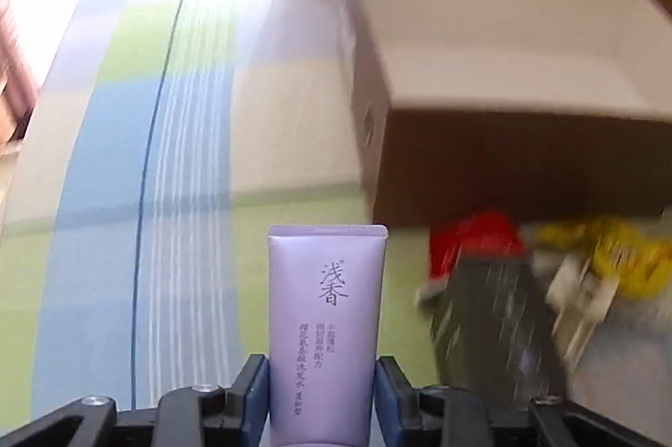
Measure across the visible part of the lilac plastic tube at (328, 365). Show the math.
Real span ≈ 2.9 cm
Edges: (270, 365), (373, 365)
Apparent span = 373 − 270 = 103 px
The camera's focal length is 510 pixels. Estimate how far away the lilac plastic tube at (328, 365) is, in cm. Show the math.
Depth = focal length × real span ÷ apparent span = 510 × 2.9 ÷ 103 = 14.4 cm
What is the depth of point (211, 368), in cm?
30.5
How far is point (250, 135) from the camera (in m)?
0.427
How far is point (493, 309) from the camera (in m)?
0.243
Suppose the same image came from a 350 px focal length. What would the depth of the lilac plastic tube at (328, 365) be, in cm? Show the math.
Depth = focal length × real span ÷ apparent span = 350 × 2.9 ÷ 103 = 9.9 cm
